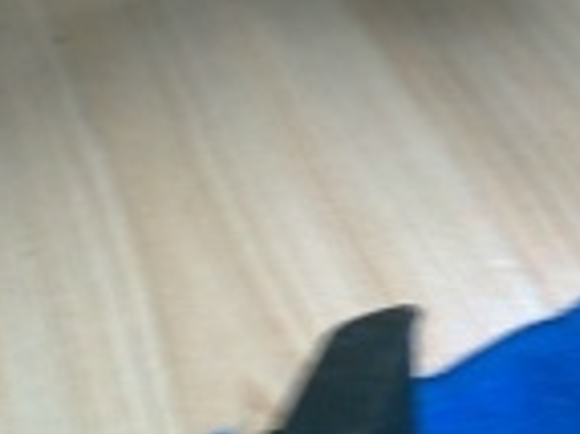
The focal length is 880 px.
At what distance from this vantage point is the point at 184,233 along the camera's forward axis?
0.191m

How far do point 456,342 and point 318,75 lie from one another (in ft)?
0.263

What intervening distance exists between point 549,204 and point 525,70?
0.130ft

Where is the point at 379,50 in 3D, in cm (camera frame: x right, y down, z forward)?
(2.2, -3.9, 21.4)

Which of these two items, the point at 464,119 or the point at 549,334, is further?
the point at 464,119

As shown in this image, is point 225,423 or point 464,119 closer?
point 225,423

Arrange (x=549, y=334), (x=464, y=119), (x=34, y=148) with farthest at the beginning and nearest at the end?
(x=34, y=148) → (x=464, y=119) → (x=549, y=334)

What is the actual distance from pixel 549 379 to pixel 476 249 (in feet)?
0.108

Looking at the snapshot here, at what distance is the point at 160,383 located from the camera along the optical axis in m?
0.169

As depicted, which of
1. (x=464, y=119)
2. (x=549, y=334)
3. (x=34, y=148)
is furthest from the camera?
(x=34, y=148)

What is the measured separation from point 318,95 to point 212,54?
0.101 feet

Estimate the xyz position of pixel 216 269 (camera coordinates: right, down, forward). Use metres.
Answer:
(-0.013, 0.011, 0.183)

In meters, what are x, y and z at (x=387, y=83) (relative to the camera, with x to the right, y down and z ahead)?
(0.023, -0.030, 0.206)

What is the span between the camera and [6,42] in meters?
0.243

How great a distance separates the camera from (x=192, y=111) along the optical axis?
21.3 centimetres

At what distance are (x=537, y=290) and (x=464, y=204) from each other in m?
0.026

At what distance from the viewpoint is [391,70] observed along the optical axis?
0.208 m

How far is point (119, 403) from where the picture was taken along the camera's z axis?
0.168m

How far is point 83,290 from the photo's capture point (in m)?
0.187

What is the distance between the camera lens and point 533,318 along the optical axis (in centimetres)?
15.8

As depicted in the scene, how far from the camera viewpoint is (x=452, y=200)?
180mm
